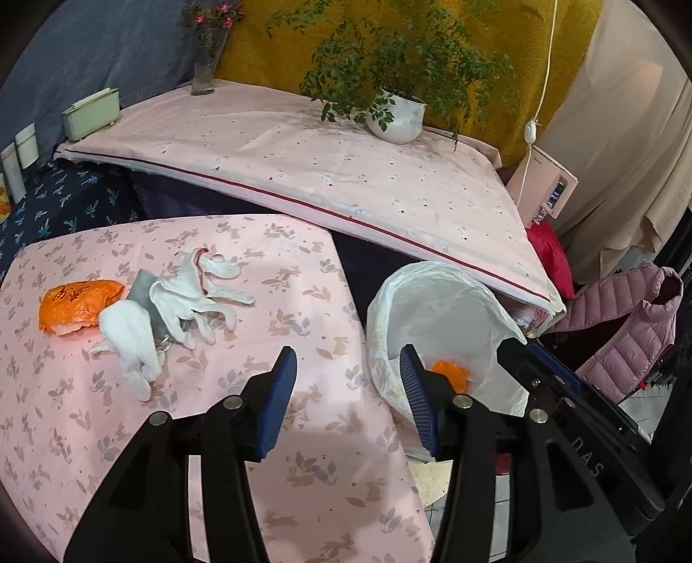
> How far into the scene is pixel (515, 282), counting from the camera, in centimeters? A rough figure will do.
~39cm.
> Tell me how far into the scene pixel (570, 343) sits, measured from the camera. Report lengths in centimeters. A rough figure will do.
~63cm.
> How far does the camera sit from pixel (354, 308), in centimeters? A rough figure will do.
~33cm.
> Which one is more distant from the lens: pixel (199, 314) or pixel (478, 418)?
Pixel (199, 314).
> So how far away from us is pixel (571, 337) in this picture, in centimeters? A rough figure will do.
~63cm.
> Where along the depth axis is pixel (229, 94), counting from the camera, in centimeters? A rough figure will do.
~73cm.
